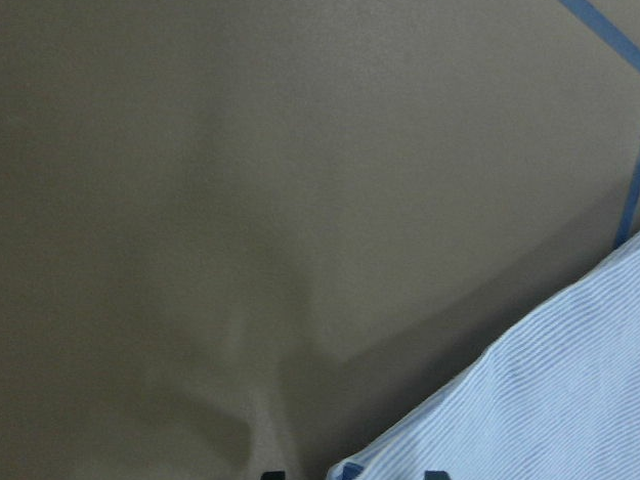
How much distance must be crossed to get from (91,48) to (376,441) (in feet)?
0.49

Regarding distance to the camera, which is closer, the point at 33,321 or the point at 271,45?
the point at 33,321

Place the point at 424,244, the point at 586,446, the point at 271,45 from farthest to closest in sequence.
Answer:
the point at 586,446, the point at 424,244, the point at 271,45

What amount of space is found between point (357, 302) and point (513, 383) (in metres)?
0.08

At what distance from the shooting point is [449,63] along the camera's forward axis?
177mm

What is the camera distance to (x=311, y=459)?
16.7cm

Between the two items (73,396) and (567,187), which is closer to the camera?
(73,396)

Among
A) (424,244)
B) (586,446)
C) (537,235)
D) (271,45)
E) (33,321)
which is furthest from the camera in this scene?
(586,446)

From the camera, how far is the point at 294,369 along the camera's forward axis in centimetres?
16.0

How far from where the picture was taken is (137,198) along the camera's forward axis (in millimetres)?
134

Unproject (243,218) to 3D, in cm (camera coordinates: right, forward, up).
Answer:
(-2.4, 14.7, 0.7)

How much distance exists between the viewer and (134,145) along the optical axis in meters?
0.13

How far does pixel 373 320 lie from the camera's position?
173 mm

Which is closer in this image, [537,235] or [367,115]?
[367,115]

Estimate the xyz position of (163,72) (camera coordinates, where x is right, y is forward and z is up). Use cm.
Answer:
(-4.4, 13.3, 4.7)

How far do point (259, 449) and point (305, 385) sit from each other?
0.03 m

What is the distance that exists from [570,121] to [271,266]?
5.98 inches

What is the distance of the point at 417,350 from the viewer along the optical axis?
184 millimetres

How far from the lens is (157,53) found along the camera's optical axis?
0.13 metres

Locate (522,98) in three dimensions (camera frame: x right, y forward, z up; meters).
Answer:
(0.083, 0.195, 0.058)

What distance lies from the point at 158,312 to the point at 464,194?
12.0 cm

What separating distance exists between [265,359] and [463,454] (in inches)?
3.51

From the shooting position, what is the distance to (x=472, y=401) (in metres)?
0.18
